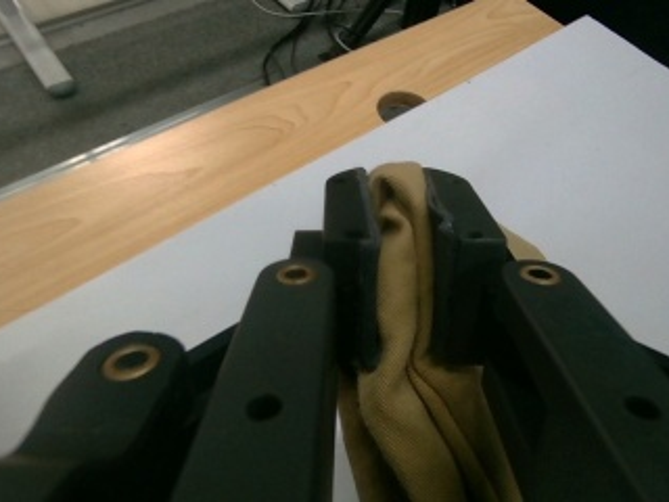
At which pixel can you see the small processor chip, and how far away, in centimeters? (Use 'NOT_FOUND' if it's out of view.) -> NOT_FOUND
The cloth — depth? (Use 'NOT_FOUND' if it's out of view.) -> 9.4 centimetres.
